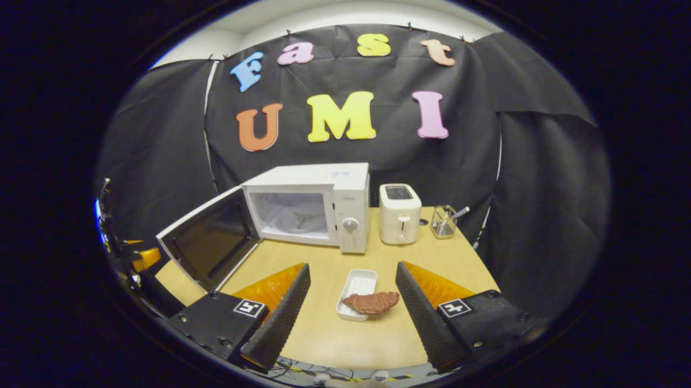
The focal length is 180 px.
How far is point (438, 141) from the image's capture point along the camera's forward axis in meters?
0.771

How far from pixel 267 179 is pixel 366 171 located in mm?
358

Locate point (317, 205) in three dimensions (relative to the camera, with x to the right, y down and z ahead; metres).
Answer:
(-0.124, 0.034, 0.689)

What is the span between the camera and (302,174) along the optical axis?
0.610 m

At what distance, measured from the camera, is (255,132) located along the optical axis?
0.842 metres

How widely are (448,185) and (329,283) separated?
32.29 inches

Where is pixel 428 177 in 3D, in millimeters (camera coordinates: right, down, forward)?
(432, -130, 852)

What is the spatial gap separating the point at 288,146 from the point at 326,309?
33.94 inches

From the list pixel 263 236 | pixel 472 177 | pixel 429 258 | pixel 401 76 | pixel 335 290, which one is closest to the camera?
pixel 335 290

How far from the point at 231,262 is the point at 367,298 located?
42.6cm

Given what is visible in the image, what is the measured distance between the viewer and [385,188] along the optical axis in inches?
27.58

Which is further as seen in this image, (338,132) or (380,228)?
(338,132)

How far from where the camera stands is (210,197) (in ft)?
2.506

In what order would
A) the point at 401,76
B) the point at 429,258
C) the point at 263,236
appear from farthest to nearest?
1. the point at 401,76
2. the point at 263,236
3. the point at 429,258

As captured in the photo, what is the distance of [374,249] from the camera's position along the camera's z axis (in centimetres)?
54.0

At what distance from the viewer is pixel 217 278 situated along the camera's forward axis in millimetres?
343

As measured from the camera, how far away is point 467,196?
2.754ft

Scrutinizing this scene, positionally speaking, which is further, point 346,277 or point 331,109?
point 331,109

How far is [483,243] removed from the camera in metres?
0.900

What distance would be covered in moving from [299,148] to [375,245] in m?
0.676

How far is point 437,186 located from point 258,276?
942mm

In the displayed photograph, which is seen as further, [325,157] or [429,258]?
[325,157]

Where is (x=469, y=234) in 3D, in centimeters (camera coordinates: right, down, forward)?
(84.2, 28.3, 95.9)
